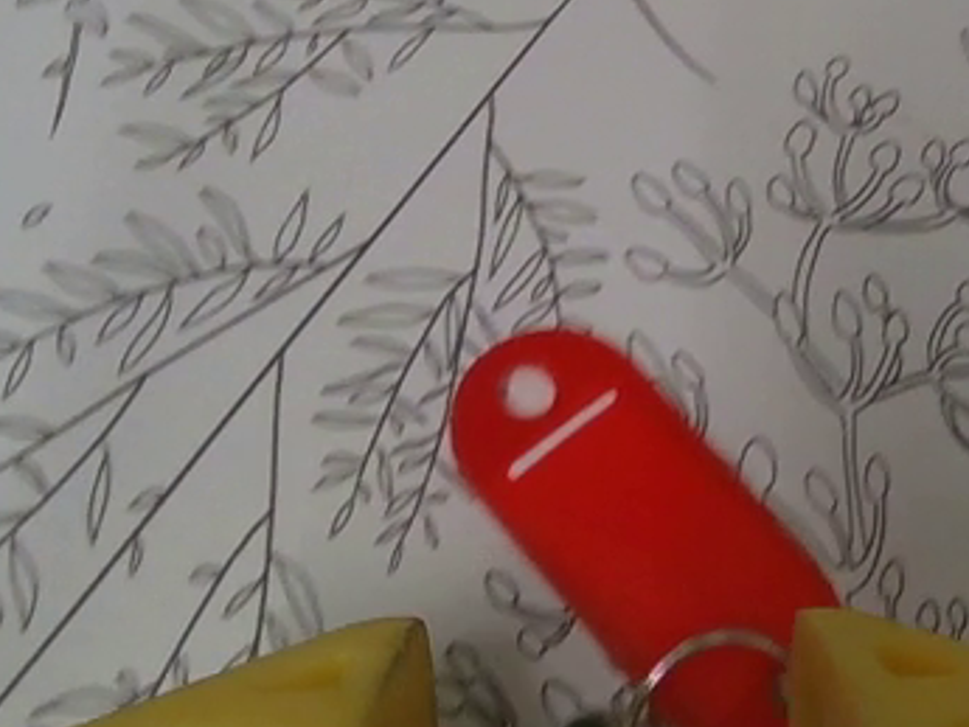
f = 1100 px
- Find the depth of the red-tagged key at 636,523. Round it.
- 11 centimeters.
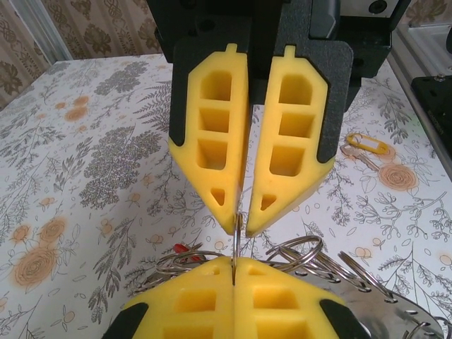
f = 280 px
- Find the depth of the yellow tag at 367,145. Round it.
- 34 centimeters.
